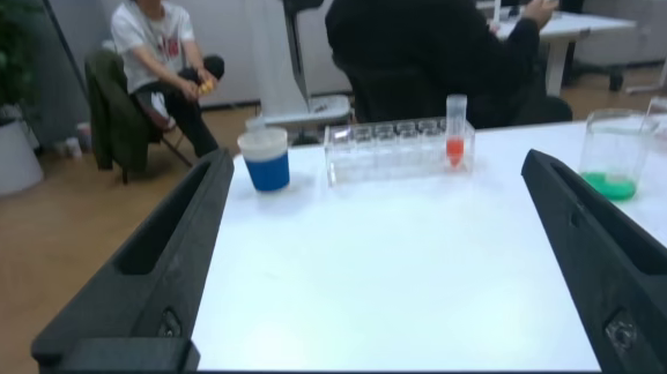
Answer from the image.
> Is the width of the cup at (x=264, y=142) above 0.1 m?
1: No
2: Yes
1: No
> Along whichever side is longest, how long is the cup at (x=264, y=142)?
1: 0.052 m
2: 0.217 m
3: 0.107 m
3: 0.107 m
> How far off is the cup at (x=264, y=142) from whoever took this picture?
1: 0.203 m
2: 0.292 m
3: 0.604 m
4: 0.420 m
3: 0.604 m
